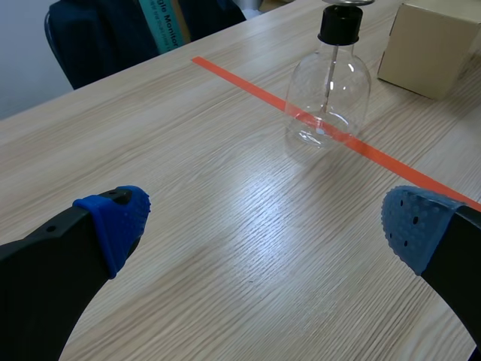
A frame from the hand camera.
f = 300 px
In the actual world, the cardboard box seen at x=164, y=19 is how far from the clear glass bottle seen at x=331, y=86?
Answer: As the crow flies, the cardboard box seen at x=164, y=19 to the clear glass bottle seen at x=331, y=86 is 17.9 inches.
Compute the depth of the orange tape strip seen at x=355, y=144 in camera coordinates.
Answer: The camera is separated from the orange tape strip seen at x=355, y=144 by 14.0 inches.
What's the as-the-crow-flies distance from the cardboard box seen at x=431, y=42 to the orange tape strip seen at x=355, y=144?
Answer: The orange tape strip seen at x=355, y=144 lies at a distance from the cardboard box seen at x=431, y=42 of about 6.6 inches.
